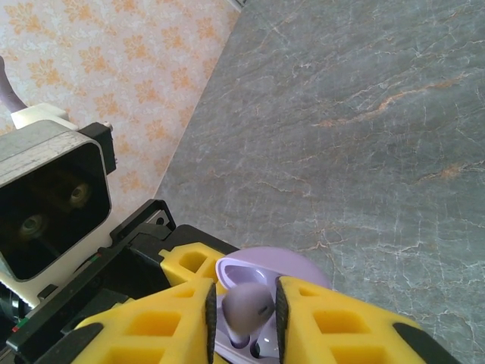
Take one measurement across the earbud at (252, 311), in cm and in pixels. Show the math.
Real span ≈ 1.5 cm
Opposite edges: (225, 319), (274, 306)
Span in pixels = √((274 − 225)² + (319 − 306)²) = 51 px
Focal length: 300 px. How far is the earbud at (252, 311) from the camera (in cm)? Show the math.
Depth = focal length × real span ÷ span in pixels = 300 × 1.5 ÷ 51 = 8.8 cm
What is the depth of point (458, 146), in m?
0.279
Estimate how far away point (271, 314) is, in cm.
9.1
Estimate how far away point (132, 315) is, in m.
0.067
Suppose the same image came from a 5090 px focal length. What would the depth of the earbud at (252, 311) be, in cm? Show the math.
Depth = focal length × real span ÷ span in pixels = 5090 × 1.5 ÷ 51 = 149.7 cm
